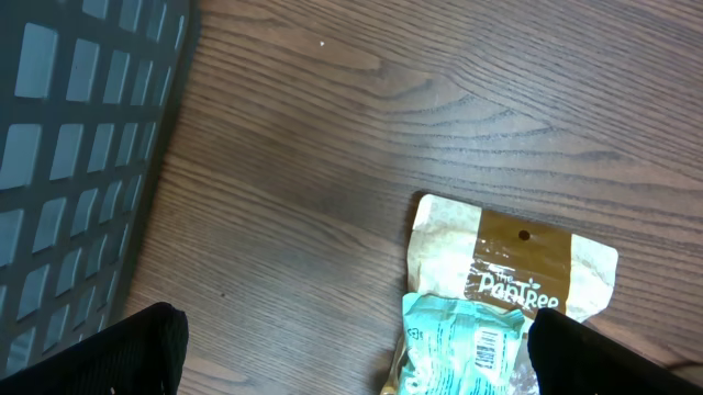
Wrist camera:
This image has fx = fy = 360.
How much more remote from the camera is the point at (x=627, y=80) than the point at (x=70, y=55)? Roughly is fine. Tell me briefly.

Something like 109 mm.

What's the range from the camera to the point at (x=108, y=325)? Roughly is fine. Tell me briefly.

Roughly 268 mm from the viewpoint.

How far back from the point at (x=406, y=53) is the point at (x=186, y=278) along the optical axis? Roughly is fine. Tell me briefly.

by 42 mm

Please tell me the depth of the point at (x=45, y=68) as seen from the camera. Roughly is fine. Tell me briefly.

It's 128 mm away.

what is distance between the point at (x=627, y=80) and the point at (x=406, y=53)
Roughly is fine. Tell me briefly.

The distance is about 155 mm.

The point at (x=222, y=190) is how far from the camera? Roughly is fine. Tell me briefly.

Roughly 280 mm.

